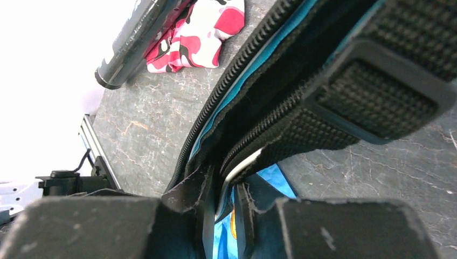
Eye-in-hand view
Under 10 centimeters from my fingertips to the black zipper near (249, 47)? Yes
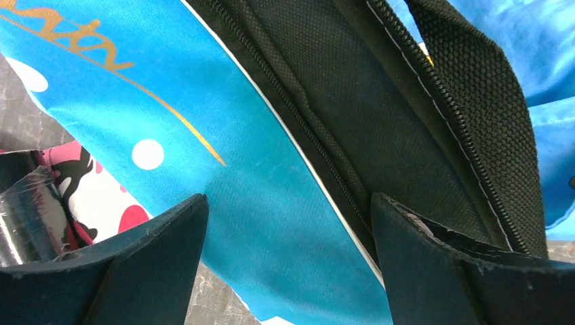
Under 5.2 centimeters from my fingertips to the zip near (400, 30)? No
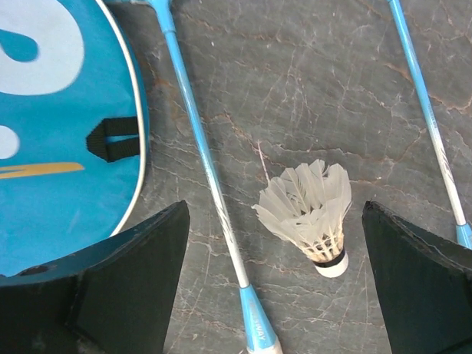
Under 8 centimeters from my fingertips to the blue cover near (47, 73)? No
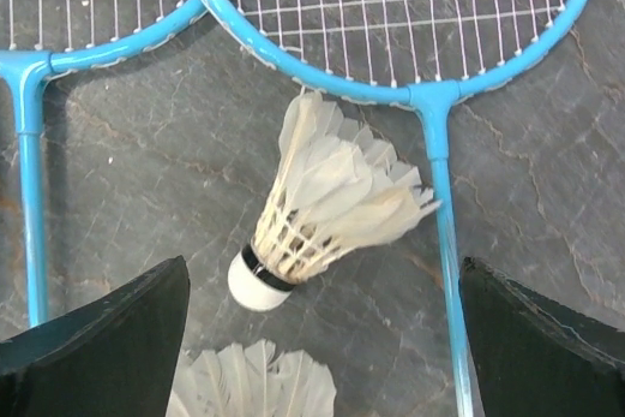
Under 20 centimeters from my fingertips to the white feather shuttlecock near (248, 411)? Yes
